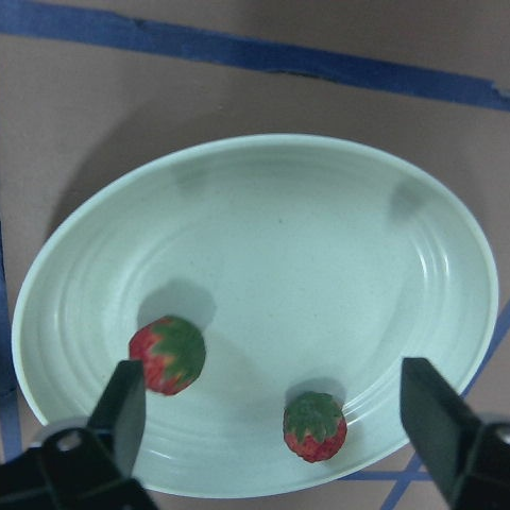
Q1. Answer up or down. In the frame, which way is the strawberry seen at (170, 344) from the mint-green plate seen at (324, 262)?
A1. down

Q2. Suppose the gripper doesn't move. Would the mint-green plate seen at (324, 262) need to move left to come in line with it? Reply YES or NO.
A2. YES

Q3. Which side of the jaws is the strawberry seen at (170, 344) on in the picture, left or right?
A3. left

